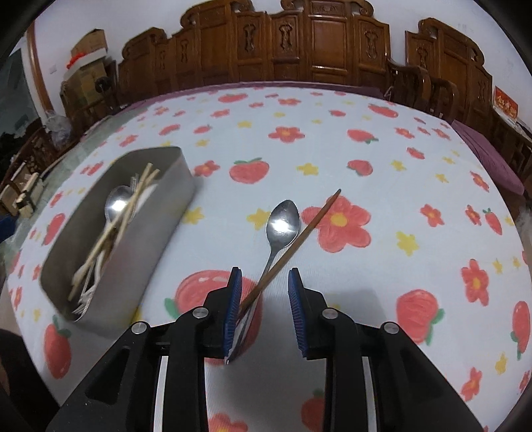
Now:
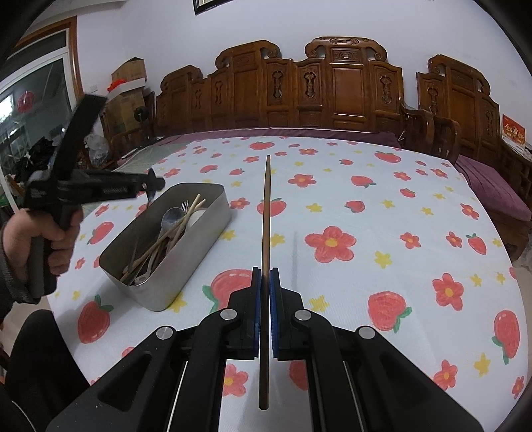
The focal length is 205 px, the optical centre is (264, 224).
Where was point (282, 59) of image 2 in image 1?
[254, 12]
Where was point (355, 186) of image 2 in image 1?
[354, 142]
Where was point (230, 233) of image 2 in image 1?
[195, 213]
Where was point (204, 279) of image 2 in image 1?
[167, 285]
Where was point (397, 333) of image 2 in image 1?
[430, 345]
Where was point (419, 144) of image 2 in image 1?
[410, 101]
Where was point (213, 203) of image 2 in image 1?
[168, 173]
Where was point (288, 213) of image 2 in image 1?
[273, 178]
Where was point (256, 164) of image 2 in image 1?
[227, 118]
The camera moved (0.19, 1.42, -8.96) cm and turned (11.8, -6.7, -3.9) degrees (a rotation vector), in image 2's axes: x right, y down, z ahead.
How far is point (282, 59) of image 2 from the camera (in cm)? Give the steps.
Match in image 1: (254, 12)
Lens distortion: too large to triangulate
Estimated depth ≈ 103.3 cm
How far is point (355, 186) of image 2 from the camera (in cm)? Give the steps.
Match in image 1: (354, 142)
Lens distortion: too large to triangulate
Estimated depth ≈ 36.7 cm
